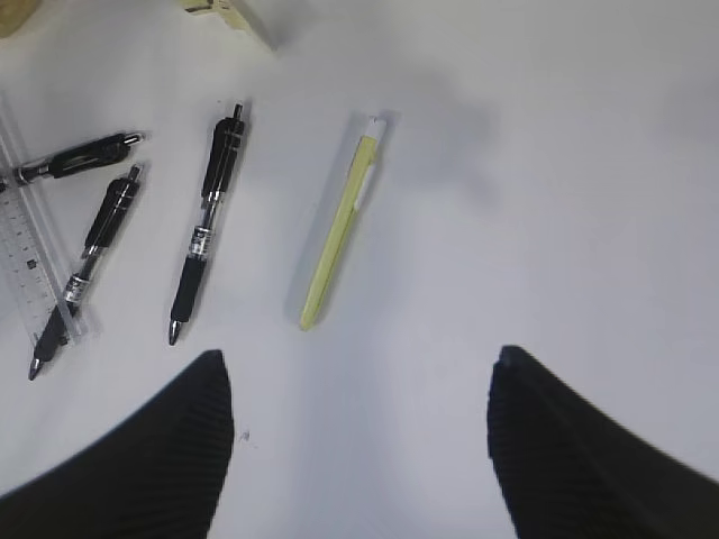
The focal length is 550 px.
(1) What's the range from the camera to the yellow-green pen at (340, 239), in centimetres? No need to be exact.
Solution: Roughly 31 cm.
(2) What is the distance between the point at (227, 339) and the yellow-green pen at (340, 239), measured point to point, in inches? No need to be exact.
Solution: Roughly 4 in.
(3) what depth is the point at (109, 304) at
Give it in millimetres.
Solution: Roughly 344 mm.
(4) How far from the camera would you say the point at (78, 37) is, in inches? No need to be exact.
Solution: Roughly 13 in.
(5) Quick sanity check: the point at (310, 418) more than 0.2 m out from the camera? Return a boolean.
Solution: True
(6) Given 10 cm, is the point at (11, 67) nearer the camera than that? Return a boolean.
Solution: False
